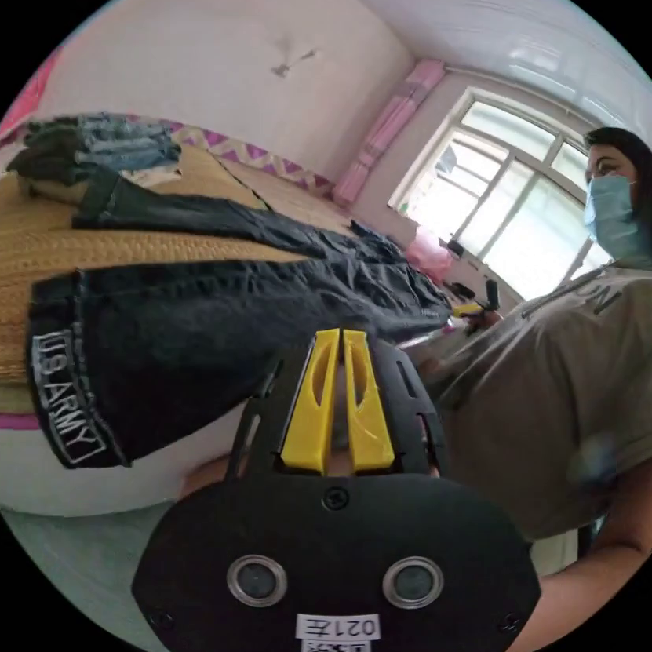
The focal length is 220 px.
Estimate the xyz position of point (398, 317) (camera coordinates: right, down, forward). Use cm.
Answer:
(34.7, -4.3, 101.3)

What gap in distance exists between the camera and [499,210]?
9.197 ft

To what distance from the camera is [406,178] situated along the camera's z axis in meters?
3.780

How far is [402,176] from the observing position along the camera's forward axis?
3.788 metres

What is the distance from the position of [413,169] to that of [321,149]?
2.003m

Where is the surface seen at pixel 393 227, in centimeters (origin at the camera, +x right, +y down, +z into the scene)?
(137.9, -207.8, 421.1)

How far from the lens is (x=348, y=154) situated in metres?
4.283

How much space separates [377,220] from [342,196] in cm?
99.8

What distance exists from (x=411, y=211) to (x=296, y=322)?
15.382 ft

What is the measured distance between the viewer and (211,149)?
2.793 meters

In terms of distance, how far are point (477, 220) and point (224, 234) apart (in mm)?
4239

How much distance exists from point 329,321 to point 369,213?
4674mm

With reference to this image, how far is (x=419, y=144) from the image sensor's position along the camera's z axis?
10.922 feet

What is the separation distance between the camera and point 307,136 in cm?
354.8

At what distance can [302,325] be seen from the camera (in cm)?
54.4

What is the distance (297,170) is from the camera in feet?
13.371

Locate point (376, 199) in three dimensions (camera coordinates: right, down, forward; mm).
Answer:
(1068, -2767, 4287)

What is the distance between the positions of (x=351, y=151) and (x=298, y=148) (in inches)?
54.20
